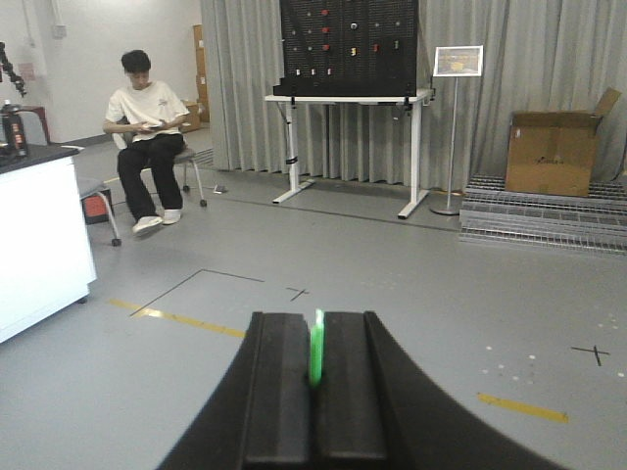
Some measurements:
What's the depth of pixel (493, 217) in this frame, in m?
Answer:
3.01m
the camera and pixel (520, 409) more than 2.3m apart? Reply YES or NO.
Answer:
NO
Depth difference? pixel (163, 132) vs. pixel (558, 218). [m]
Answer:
0.56m
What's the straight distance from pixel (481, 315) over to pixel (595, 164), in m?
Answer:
1.89m
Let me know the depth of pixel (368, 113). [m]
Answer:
3.92m
